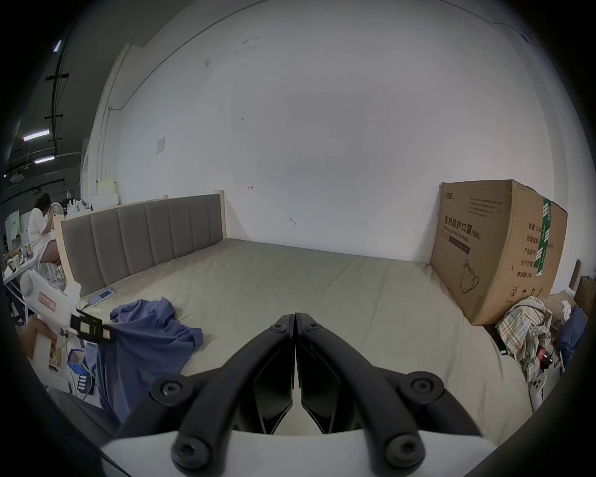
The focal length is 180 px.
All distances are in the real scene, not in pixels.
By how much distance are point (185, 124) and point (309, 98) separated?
1273 millimetres

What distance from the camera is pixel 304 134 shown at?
0.98 metres

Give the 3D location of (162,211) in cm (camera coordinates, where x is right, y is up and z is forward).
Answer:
(-77.0, 15.9, 80.5)

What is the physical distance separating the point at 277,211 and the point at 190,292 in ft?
2.51

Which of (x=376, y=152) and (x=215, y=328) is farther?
(x=376, y=152)

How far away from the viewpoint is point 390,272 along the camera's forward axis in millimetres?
794

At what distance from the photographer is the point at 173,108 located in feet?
4.25

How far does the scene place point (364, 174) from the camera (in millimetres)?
933

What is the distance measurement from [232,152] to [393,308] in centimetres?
138.4

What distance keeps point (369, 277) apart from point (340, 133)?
822mm

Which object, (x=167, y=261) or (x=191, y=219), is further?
(x=191, y=219)

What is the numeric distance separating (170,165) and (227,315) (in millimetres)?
1811

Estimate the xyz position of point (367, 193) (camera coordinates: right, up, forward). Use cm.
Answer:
(40.1, 26.7, 95.5)

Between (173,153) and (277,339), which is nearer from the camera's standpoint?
(277,339)

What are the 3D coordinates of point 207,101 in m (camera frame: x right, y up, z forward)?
(-0.822, 1.245, 1.140)

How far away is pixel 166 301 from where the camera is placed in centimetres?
45.4

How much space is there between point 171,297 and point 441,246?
1298 millimetres

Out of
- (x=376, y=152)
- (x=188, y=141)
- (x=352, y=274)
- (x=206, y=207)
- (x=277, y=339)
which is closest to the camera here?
(x=277, y=339)

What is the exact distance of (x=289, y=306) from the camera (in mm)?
555

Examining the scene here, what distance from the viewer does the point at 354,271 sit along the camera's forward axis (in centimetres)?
81.9

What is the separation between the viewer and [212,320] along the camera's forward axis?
1.502 feet

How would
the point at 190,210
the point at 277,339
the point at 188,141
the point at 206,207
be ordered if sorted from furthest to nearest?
the point at 188,141
the point at 206,207
the point at 190,210
the point at 277,339

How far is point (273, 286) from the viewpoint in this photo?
674 mm
